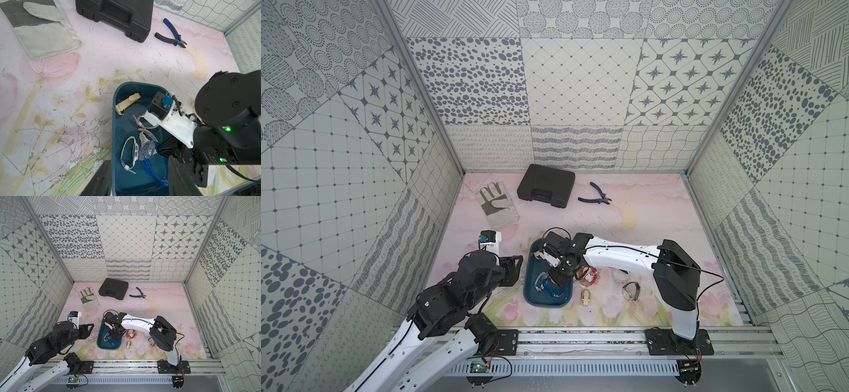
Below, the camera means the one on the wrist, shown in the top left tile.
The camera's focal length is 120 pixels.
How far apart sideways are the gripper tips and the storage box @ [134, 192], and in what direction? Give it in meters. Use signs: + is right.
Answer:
-0.013
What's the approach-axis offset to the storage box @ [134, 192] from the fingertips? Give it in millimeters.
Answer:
94
